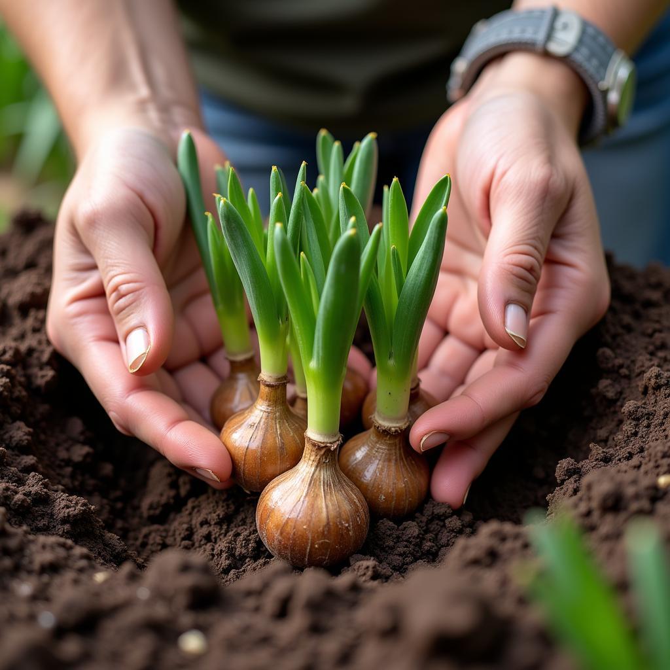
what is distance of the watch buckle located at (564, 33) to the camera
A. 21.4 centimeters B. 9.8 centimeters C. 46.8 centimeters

C. 46.8 centimeters

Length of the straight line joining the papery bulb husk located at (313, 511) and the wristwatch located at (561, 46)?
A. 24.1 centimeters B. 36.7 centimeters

A. 24.1 centimeters

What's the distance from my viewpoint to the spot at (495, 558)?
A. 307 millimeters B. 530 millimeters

A. 307 millimeters

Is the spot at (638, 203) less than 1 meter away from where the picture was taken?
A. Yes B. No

A. Yes

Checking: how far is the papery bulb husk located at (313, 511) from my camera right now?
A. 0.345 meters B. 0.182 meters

A. 0.345 meters

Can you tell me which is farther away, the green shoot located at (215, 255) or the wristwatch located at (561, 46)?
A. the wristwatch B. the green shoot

A. the wristwatch

